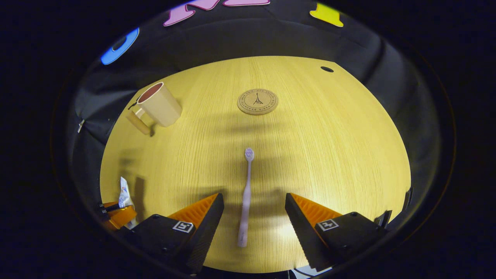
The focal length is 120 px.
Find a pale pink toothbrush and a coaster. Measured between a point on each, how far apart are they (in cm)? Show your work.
Pale pink toothbrush: pixel (248, 152), depth ≈ 21.0 cm
Coaster: pixel (257, 101), depth ≈ 26.8 cm
Gap in the image plane ≈ 12.7 cm
Depth gap = 26.8 − 21.0 = 5.8 cm
Straight-line distance = √(gap in the image plane² + depth gap²) = √(12.7² + 5.8²) = 14.0 cm
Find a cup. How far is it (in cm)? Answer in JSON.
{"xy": [157, 103], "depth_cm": 20.0}
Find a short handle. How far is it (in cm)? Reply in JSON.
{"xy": [143, 130], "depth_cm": 23.0}
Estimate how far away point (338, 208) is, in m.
0.142
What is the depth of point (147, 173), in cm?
21.1
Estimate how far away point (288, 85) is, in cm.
29.2
